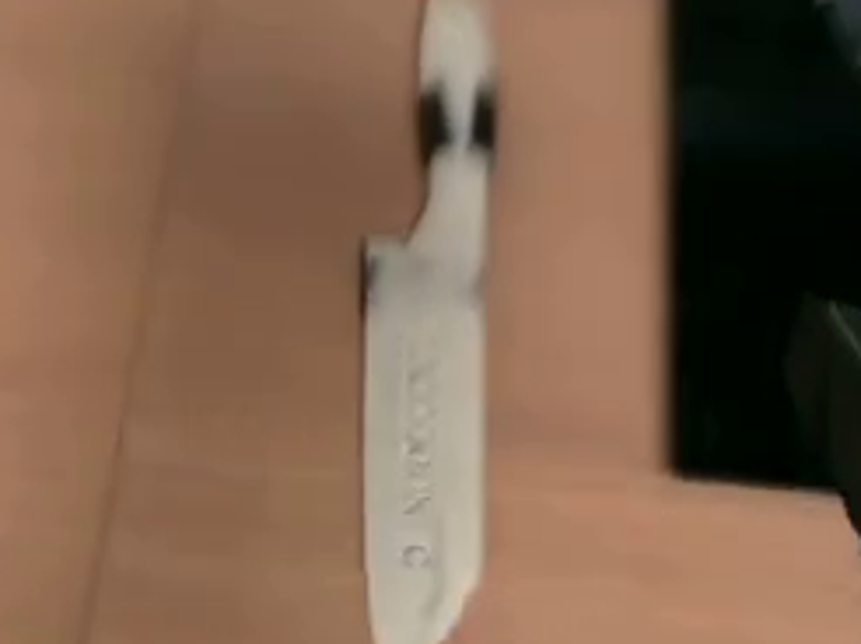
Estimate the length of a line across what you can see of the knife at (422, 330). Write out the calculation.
True size ≈ 4.3 cm
Edge pixels: (366, 329), (482, 332)
Size in pixels = √((482 − 366)² + (332 − 329)²) = 116 px
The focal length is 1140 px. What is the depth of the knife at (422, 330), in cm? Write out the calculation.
Depth = focal length × true size / size in pixels = 1140 × 4.3 / 116 = 42.3 cm
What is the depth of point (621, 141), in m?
0.477
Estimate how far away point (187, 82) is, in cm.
48.8
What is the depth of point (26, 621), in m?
0.403
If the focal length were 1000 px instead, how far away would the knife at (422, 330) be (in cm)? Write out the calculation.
Depth = focal length × true size / size in pixels = 1000 × 4.3 / 116 = 37.1 cm
